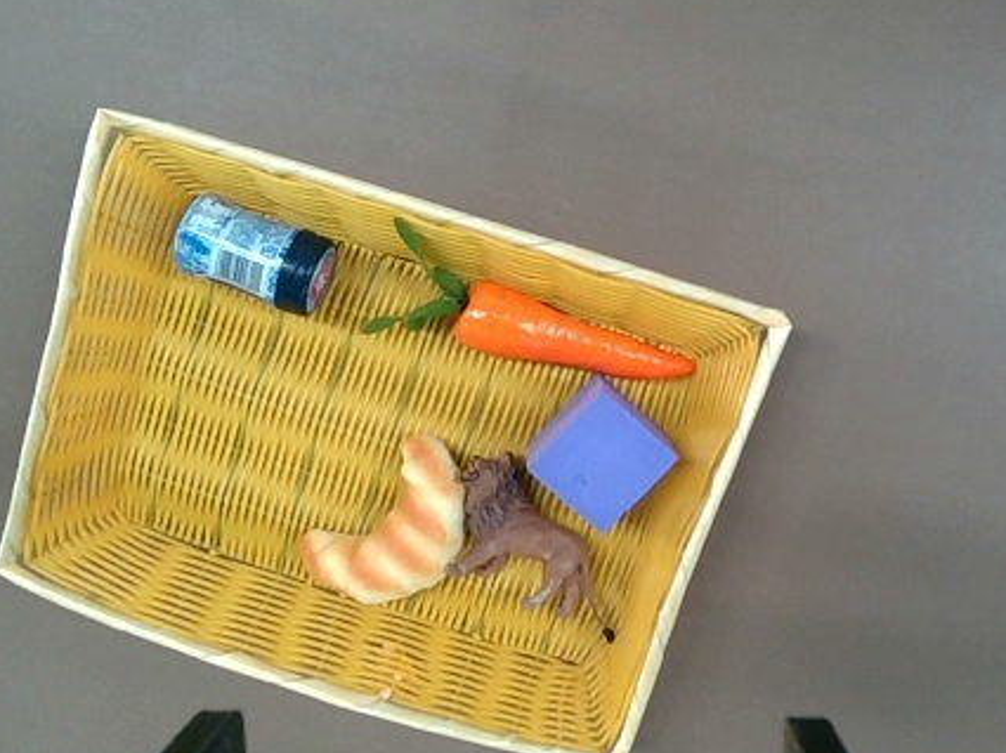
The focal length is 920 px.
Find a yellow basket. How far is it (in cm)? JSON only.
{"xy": [60, 426], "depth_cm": 50.3}
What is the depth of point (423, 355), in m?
0.560
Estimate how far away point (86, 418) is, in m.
0.526
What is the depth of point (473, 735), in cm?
48.8
